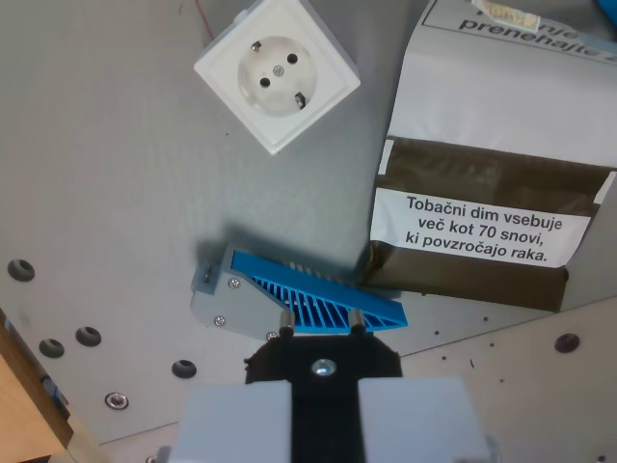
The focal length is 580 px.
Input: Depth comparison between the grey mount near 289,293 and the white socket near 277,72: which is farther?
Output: The grey mount.
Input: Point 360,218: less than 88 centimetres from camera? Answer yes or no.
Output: Yes.
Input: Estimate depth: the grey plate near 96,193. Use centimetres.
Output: 37.5 centimetres.
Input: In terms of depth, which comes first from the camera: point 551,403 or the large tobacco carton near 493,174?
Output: The large tobacco carton near 493,174.
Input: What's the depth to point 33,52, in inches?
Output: 13.2 inches.
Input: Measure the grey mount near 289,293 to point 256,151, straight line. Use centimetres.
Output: 9.2 centimetres.
